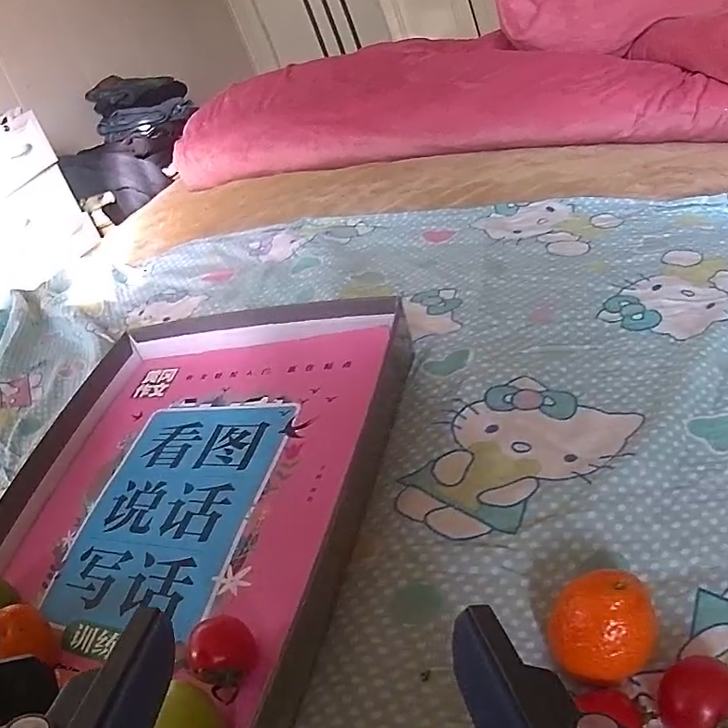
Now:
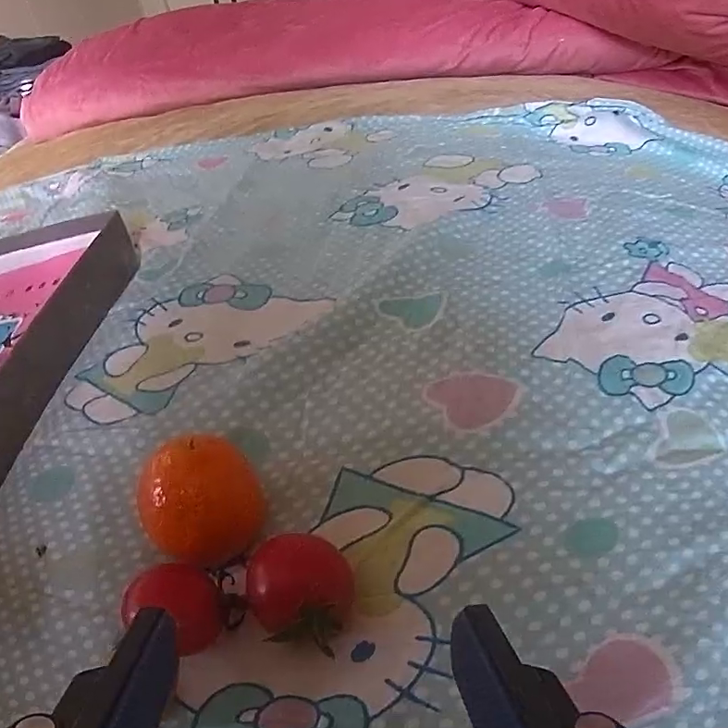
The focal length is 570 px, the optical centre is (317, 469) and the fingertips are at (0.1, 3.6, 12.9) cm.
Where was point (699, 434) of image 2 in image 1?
out of view
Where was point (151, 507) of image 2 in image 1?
[576, 640]
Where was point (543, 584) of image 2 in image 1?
out of view
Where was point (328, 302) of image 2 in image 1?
[637, 417]
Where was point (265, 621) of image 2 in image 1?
out of view
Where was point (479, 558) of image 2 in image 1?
out of view
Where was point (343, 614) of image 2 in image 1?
out of view
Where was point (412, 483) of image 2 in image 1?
out of view
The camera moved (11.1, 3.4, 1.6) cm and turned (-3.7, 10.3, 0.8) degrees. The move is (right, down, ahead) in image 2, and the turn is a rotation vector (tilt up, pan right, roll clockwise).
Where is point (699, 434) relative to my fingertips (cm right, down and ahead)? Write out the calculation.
Match in image 1: out of view, so can't triangulate
Depth by eye: about 17.3 cm
Right of the camera: about 13.9 cm
Down from the camera: about -1.3 cm
Offset = (right, down, depth) - fingertips = (13.9, -1.3, 17.3) - (0.1, 3.6, 12.9) = (13.8, -4.9, 4.4) cm
Would closing now pinch that exact spot? no
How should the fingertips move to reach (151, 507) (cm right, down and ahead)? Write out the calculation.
Match in image 1: (576, 640)
Lens distortion: too large to triangulate
Depth by eye: about 17.5 cm
Right of the camera: about -5.3 cm
Down from the camera: about 1.2 cm
Offset = (right, down, depth) - fingertips = (-5.3, 1.2, 17.5) - (0.1, 3.6, 12.9) = (-5.4, -2.4, 4.6) cm
Would closing now pinch that exact spot? no
